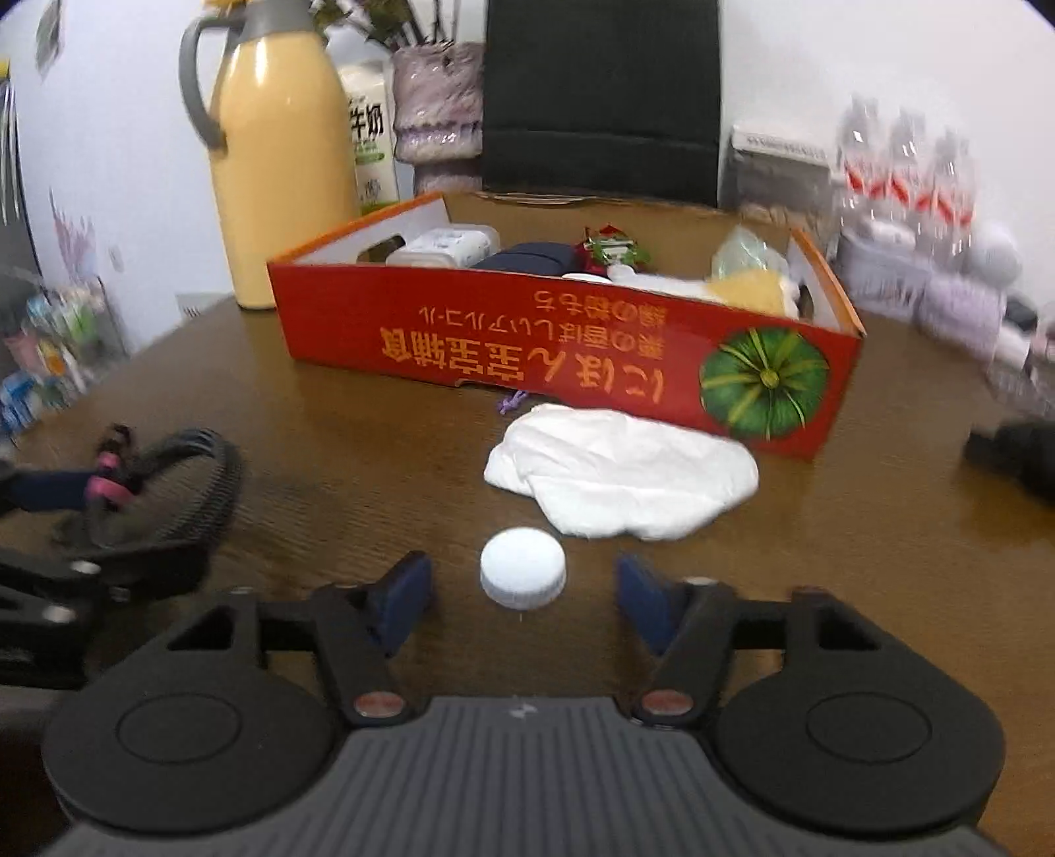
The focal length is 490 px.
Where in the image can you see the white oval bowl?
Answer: I don't see the white oval bowl anywhere in the frame.
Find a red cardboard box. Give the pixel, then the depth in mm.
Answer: (502, 343), 235 millimetres
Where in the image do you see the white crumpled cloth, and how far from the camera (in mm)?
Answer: (620, 469), 197 millimetres
